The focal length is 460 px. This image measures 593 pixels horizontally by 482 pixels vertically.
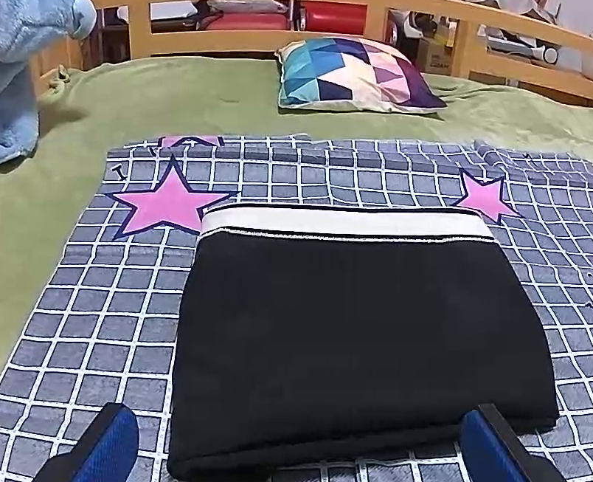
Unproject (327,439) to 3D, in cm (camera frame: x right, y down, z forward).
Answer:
(2.3, 14.2, 30.3)

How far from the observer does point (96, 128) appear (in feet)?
2.797

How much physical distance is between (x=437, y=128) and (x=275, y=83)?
40.5 cm

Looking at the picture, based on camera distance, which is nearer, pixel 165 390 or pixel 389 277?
pixel 165 390

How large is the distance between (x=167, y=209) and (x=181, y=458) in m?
0.389

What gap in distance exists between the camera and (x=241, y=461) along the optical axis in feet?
0.925

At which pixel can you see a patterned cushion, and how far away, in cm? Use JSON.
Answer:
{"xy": [358, 71], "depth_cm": 96.9}

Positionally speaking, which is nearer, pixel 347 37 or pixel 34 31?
pixel 34 31

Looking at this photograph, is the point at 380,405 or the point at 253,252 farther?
the point at 253,252

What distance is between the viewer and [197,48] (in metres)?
1.197

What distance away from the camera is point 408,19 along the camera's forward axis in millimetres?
1951

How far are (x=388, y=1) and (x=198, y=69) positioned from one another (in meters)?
0.553

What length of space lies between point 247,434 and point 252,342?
0.095 metres

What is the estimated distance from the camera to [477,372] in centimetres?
35.2

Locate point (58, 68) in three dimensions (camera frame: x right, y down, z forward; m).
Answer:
(-0.680, -0.513, 1.115)

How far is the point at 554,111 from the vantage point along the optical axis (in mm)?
1182

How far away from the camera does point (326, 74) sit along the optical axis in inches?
37.26

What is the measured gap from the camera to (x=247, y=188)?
0.659 meters
